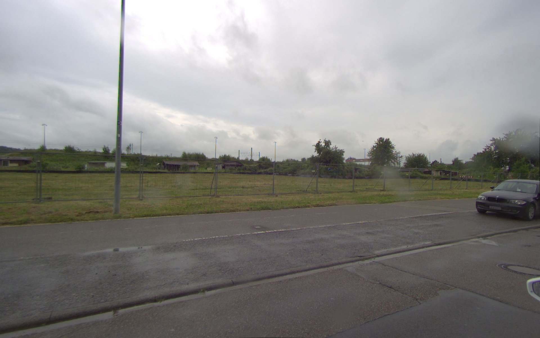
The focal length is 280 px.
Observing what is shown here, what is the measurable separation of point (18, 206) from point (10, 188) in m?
8.50

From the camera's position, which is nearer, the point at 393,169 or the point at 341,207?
the point at 341,207

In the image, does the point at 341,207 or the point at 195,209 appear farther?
the point at 341,207

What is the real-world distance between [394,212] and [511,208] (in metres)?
4.69

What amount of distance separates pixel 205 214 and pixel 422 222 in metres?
6.47

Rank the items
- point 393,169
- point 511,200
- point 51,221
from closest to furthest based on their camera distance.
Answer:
point 51,221 < point 511,200 < point 393,169

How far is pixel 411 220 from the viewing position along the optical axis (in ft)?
27.9

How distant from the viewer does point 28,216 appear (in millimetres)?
6981

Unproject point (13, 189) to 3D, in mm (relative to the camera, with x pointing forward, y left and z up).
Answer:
(13735, 12827, -874)

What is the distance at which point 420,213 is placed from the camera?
9938 mm

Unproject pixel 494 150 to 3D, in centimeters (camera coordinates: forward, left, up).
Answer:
(6765, -5435, 484)

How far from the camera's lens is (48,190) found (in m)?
13.6

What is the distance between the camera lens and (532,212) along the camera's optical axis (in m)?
11.1

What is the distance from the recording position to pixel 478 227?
7910 mm

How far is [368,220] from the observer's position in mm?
8276

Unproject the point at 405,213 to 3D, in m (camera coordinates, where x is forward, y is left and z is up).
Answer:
(9.64, -4.63, -1.42)

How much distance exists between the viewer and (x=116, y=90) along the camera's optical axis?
27.2 feet

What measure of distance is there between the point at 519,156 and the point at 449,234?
61779mm

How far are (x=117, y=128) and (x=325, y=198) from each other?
840 cm

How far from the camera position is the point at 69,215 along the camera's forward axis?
7378mm

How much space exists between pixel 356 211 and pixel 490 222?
13.1ft

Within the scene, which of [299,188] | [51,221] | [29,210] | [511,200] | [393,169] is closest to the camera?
[51,221]

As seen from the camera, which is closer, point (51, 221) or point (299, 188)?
point (51, 221)
